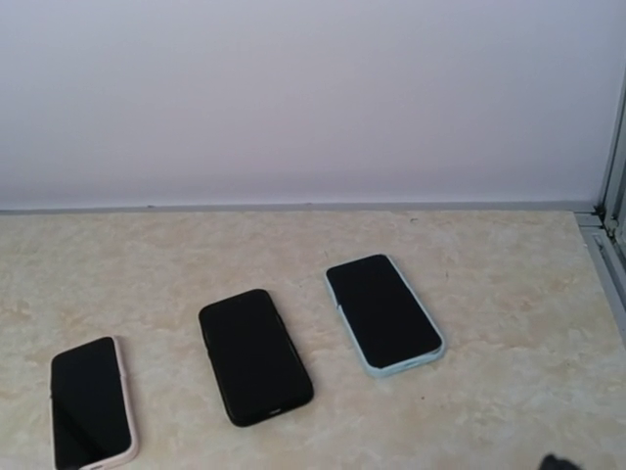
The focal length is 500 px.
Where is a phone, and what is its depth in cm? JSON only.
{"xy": [264, 382], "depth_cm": 42.0}
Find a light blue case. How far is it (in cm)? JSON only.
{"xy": [423, 359], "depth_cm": 42.4}
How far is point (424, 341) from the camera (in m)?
0.432
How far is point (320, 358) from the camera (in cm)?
44.7
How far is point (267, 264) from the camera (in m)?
0.568
